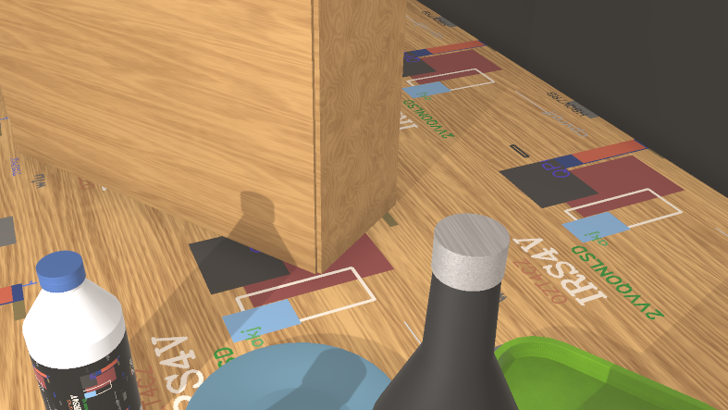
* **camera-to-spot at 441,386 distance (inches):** 12.9
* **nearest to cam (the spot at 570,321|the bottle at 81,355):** bottle at 81,355
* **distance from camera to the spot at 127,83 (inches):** 30.6
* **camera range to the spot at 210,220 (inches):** 31.9
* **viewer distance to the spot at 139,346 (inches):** 26.3
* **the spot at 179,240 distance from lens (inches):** 31.6
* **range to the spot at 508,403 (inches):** 13.5
